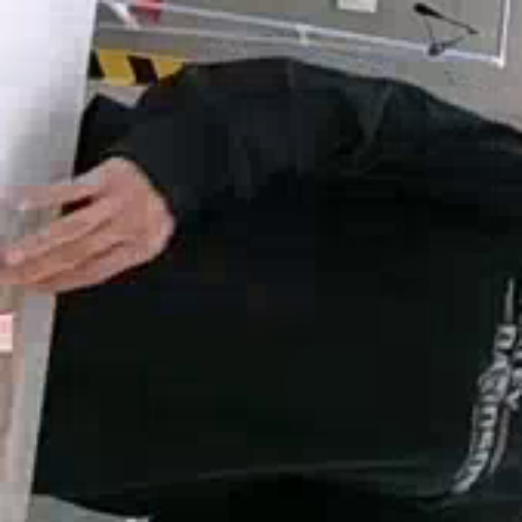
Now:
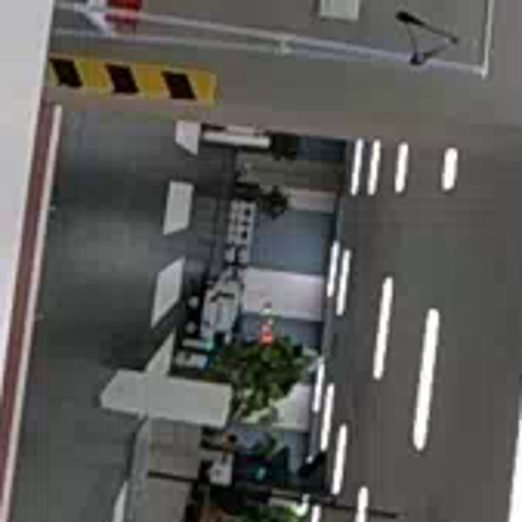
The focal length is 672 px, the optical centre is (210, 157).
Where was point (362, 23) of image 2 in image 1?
[380, 15]
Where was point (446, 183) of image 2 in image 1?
hidden
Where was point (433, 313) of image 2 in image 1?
hidden
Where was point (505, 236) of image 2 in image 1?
hidden
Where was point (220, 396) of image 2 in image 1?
hidden
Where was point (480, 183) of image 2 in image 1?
hidden
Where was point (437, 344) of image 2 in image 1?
hidden
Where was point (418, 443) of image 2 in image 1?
hidden
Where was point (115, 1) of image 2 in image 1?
out of view
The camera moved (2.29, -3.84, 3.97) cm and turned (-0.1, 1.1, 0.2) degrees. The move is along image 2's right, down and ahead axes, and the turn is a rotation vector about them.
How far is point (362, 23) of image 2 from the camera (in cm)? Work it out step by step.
Same point in image 1: (380, 15)
Lens distortion: small
With the camera's turn undone = (380, 15) rotated by (0.1, -1.1, -0.2) degrees = (366, 14)
Shift in y = 14 − 23 = -9 px, too small to triangulate
Depth ≈ 211.7 cm
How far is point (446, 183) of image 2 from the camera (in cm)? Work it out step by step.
Same point in image 1: hidden, so can't triangulate
Depth ≈ 650.5 cm
